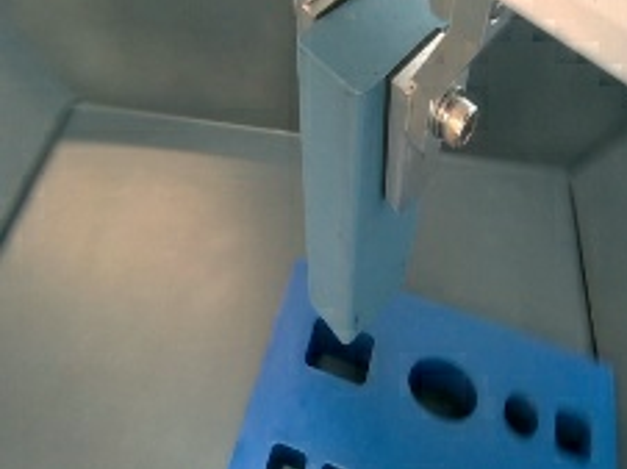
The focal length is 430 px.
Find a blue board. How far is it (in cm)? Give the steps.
Position in the image: (509, 437)
Edge pixels: (242, 430), (614, 430)
Size in pixels = 614 - 242 = 372 px
Physical size: about 23.7 cm
Depth = focal length * physical size / size in pixels = 430 * 23.7 / 372 = 27.4 cm
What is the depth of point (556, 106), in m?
0.390
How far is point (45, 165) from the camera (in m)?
0.425
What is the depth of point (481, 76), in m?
0.386
